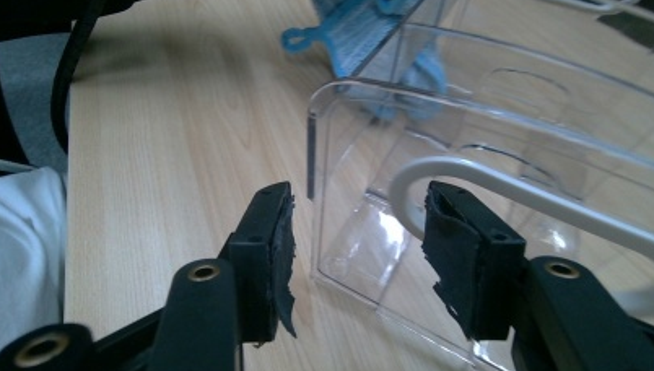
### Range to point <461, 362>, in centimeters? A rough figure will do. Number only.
19

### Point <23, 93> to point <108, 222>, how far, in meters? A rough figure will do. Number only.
1.54

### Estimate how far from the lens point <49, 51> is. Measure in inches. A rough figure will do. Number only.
59

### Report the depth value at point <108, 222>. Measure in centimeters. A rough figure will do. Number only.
23

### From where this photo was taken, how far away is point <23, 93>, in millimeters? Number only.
1335

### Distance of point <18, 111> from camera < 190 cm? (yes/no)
yes

